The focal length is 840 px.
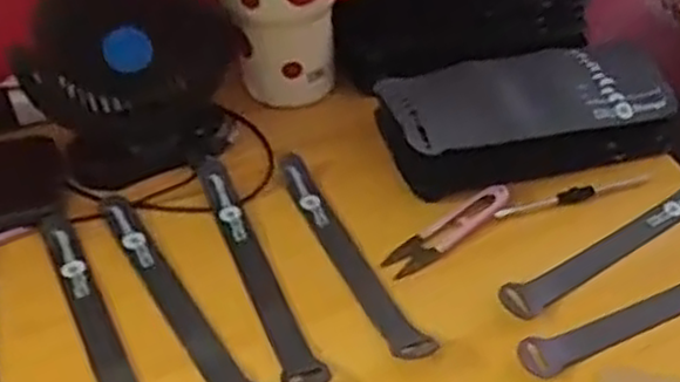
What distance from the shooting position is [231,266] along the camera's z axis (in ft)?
1.786

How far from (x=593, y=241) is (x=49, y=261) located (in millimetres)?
345

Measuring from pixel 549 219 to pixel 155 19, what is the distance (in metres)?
0.286

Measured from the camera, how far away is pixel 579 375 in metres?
0.458

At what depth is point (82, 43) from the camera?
56.4 cm

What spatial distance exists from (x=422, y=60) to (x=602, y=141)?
34.9cm

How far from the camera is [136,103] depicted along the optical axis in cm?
59.5

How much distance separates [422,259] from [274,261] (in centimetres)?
9.4

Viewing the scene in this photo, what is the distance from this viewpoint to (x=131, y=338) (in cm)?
51.0

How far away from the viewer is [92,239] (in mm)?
566

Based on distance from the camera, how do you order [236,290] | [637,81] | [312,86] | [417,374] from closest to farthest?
[417,374] < [236,290] < [637,81] < [312,86]

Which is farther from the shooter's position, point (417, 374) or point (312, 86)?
point (312, 86)

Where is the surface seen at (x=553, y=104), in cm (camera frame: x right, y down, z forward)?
(15.0, -6.1, 57.6)

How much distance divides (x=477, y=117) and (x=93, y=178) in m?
0.268

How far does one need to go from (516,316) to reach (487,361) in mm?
37

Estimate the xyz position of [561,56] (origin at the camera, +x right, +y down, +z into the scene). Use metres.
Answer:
(0.165, -0.101, 0.613)

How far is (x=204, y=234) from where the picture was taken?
0.563 meters

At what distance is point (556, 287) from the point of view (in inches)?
20.16

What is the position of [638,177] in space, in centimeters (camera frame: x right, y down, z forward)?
(21.2, -1.0, 57.4)

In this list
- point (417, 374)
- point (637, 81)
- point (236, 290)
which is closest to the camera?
point (417, 374)

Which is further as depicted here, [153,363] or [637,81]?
[637,81]

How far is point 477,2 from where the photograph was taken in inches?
33.14

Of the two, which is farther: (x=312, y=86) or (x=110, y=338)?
(x=312, y=86)
